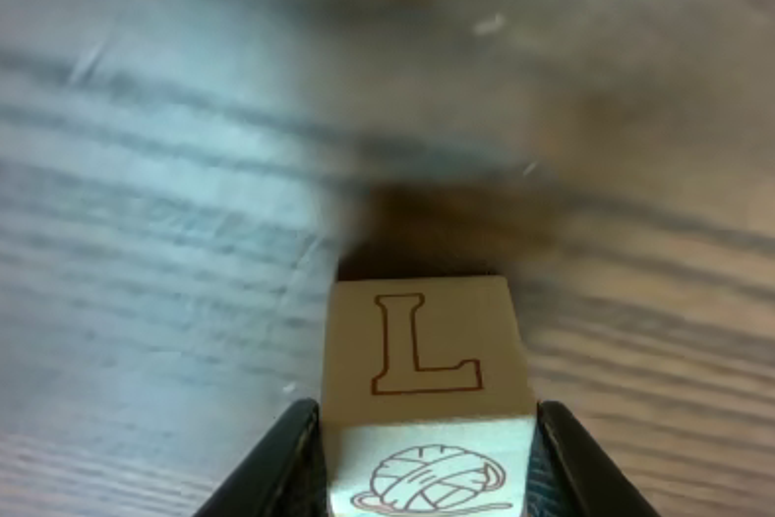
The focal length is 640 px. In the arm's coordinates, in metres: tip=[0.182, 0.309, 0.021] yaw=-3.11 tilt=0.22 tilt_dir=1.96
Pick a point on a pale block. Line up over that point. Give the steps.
Pale block: at (429, 405)
Going straight down, the gripper lands at: (425, 437)
Offset right in the picture ≈ 0.000 m
Offset up in the picture ≈ 0.007 m
Picture right, in the arm's axes = (cos(yaw), sin(yaw)) = (cos(-3.11), sin(-3.11)) = (-1.000, -0.032)
Picture up, in the arm's axes = (-sin(yaw), cos(yaw)) = (0.032, -1.000)
Move = offset right × picture right + offset up × picture up = 0.000 × (-1.000, -0.032) + 0.007 × (0.032, -1.000) = (0.000, -0.007) m
Target = tip + move = (0.182, 0.309) + (0.000, -0.007) = (0.182, 0.302) m
Length of the move = √(0.000² + (-0.007)²) = 0.007 m
Lined up to begin with (within 0.02 m)? 0.007 < 0.02, so yes
